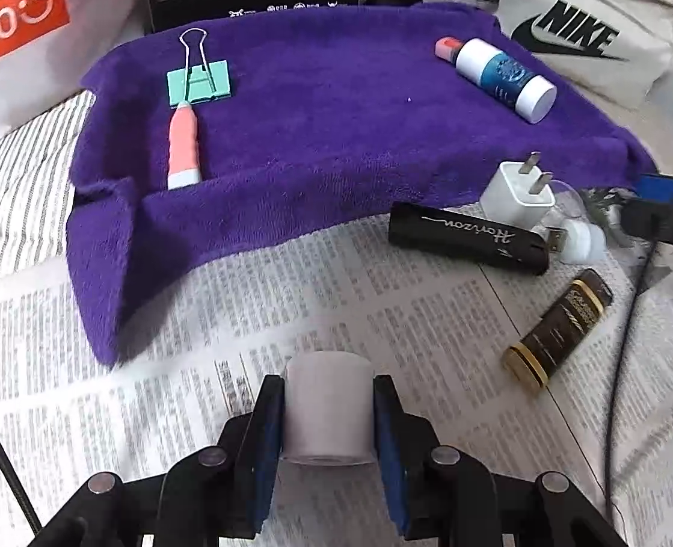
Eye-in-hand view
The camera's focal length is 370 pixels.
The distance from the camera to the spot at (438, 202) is 6.9 in.
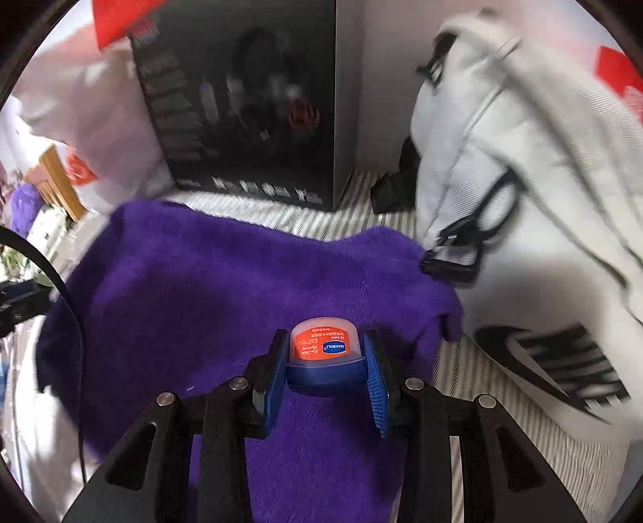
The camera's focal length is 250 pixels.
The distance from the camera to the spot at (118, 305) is 6.5 in.
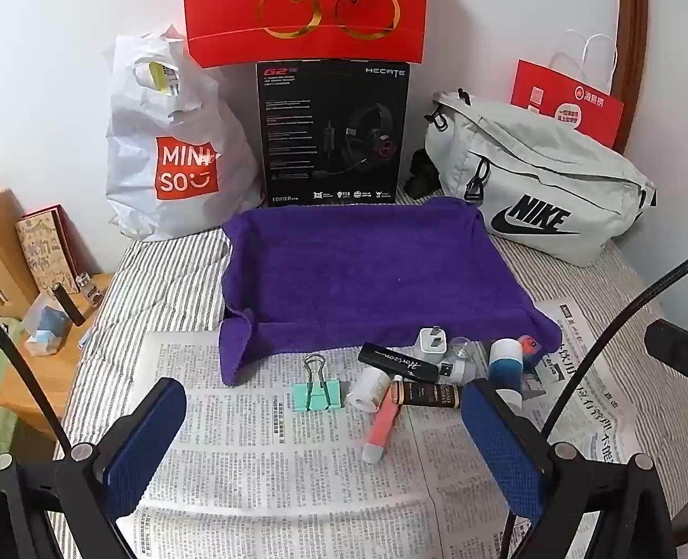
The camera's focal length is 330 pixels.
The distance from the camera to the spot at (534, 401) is 11.1 in.
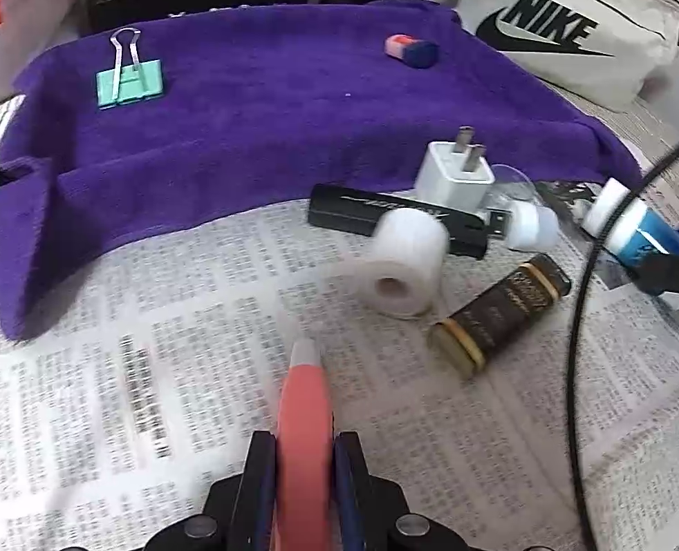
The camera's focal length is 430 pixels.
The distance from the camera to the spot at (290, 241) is 6.9 in.
